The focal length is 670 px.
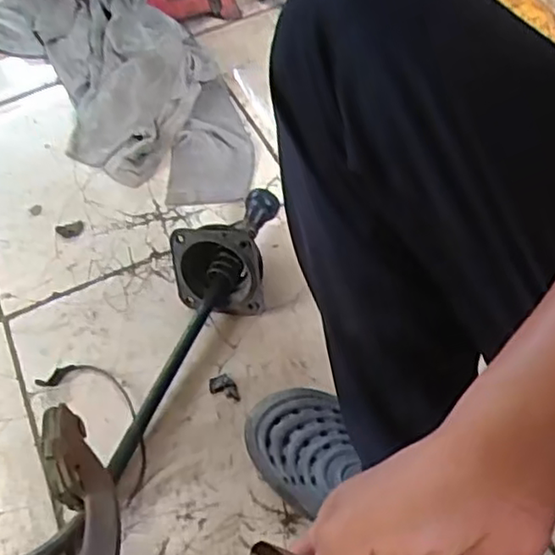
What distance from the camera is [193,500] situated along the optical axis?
0.65 m

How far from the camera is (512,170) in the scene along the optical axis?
41.1 centimetres

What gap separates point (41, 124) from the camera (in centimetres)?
94.9

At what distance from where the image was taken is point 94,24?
3.230 feet

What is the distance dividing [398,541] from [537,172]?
24.3 cm

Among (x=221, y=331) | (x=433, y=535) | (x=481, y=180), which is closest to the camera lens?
(x=433, y=535)

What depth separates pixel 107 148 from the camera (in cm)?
90.3

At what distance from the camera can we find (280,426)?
2.076 feet

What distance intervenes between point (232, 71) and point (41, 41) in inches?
11.92

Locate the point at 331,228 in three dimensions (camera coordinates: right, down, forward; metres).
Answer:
(0.036, -0.033, 0.456)

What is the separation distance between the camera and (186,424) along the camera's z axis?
2.282 feet

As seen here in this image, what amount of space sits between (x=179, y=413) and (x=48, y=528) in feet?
0.55

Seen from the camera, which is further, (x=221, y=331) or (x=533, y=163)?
(x=221, y=331)

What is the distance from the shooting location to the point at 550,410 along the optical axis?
29.1cm

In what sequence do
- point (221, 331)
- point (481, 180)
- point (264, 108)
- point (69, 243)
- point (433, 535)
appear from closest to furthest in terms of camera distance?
point (433, 535) < point (481, 180) < point (221, 331) < point (69, 243) < point (264, 108)

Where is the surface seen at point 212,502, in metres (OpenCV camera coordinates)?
(-0.063, 0.218, 0.645)

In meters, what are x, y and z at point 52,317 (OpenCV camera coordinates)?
(-0.260, 0.046, 0.770)

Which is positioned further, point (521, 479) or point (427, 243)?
point (427, 243)

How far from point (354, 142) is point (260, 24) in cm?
71.5

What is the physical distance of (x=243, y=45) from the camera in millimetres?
1024

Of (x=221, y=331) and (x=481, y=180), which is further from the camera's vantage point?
(x=221, y=331)

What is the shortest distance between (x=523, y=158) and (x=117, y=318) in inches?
19.86

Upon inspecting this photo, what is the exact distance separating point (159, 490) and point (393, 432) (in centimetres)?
28.2
